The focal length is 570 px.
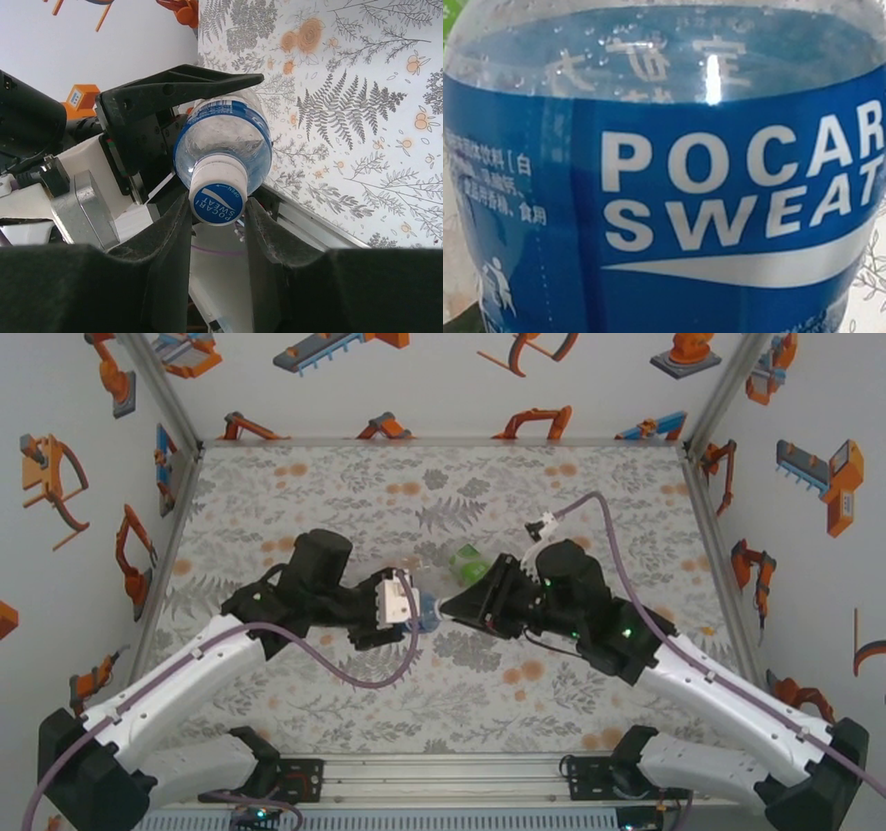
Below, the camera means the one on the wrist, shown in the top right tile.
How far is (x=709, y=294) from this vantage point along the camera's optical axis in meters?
0.060

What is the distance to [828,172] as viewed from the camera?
62mm

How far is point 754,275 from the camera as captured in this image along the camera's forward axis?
6.1 centimetres

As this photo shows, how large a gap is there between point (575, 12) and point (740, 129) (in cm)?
2.3

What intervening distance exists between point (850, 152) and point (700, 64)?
0.77 inches

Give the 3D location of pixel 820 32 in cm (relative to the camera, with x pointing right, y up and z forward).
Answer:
(1.7, 1.4, 6.4)

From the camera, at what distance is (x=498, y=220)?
0.064 meters

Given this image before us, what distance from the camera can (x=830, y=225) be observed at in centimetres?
6.5

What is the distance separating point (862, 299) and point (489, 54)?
0.265 m

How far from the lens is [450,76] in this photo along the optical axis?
0.223 feet

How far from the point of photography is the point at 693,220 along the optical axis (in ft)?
0.189

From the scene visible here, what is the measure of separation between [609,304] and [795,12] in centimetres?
3.8

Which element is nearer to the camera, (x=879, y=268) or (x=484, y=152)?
(x=484, y=152)

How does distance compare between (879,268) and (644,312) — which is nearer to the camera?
(644,312)

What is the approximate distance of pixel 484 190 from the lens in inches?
2.54

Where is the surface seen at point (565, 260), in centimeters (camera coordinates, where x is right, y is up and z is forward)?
(-1.1, -1.0, 6.1)

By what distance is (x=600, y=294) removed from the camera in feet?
0.202

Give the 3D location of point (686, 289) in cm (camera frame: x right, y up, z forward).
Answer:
(0.2, -1.3, 6.0)

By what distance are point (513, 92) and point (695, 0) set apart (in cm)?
2.1

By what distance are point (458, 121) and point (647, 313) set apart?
31mm
